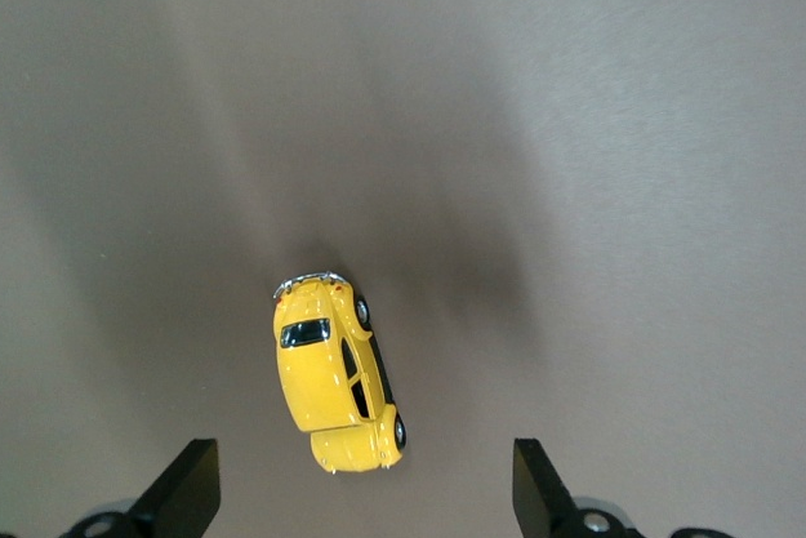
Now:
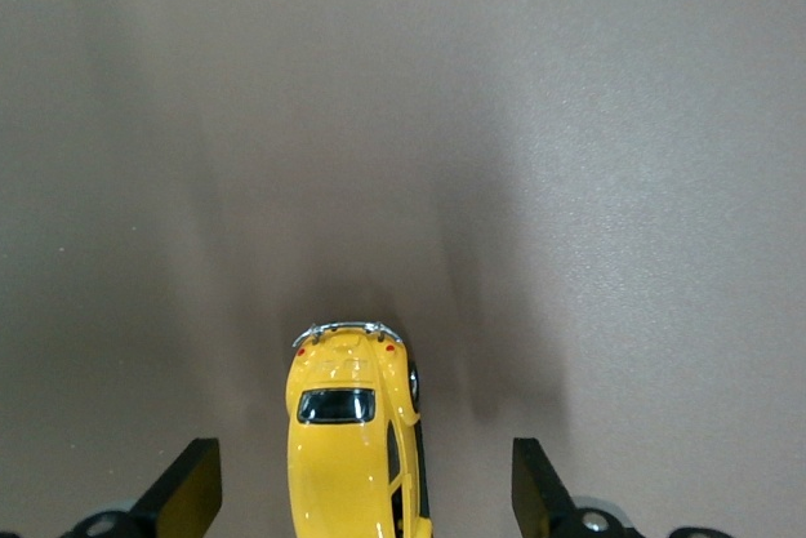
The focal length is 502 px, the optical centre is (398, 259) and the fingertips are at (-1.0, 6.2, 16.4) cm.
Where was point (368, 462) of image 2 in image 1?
[331, 368]
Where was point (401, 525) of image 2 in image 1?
[365, 407]
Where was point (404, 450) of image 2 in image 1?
[358, 357]
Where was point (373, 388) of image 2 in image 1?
[328, 318]
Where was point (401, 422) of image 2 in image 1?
[354, 338]
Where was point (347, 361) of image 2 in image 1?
[310, 302]
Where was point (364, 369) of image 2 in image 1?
[322, 305]
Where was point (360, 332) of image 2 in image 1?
[317, 280]
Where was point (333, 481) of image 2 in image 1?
[309, 384]
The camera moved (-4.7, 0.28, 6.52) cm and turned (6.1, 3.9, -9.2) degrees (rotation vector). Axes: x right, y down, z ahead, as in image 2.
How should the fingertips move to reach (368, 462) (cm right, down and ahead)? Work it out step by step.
In image 1: (331, 368)
Lens distortion: small
Corrected for the turn = (331, 368) rotated by (-6.1, -3.9, 9.2) degrees = (272, 411)
Parallax in x = 272 - 368 = -96 px
Pixels from centre = 272 - 398 = -126 px
Depth = (focal length · move right - pixels from centre · move ahead) / parallax = (502 · (-4.7) - (-126) · 6.52) / (-96) = (-2359.4 - (-821.52)) / (-96) = -1537.88 / (-96) = 16.0 cm
Right of the camera = (x - centre x) · depth / focal length = (368 - 398) · 16.0 / 502 = -1.0 cm
Down from the camera = (y - centre y) · depth / focal length = (462 - 259) · 16.0 / 502 = 6.5 cm
From the fingertips = (right, down, depth) - fingertips = (-1.0, 6.5, 16.0) - (-1.0, 6.2, 16.4) = (0.0, 0.3, -0.4) cm
Is that point where the fingertips would close? yes
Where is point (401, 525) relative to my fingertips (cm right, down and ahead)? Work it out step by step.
In image 1: (365, 407)
Lens distortion: small
Corrected for the turn = (365, 407) rotated by (-6.1, -3.9, 9.2) degrees = (300, 458)
Parallax in x = 300 - 401 = -101 px
Pixels from centre = 300 - 398 = -98 px
Depth = (focal length · move right - pixels from centre · move ahead) / parallax = (502 · (-4.7) - (-98) · 6.52) / (-101) = (-2359.4 - (-638.96)) / (-101) = -1720.44 / (-101) = 17.0 cm
Right of the camera = (x - centre x) · depth / focal length = (401 - 398) · 17.0 / 502 = 0.1 cm
Down from the camera = (y - centre y) · depth / focal length = (525 - 259) · 17.0 / 502 = 9.0 cm
From the fingertips = (right, down, depth) - fingertips = (0.1, 9.0, 17.0) - (-1.0, 6.2, 16.4) = (1.1, 2.8, 0.6) cm
Is that point where the fingertips would close? no
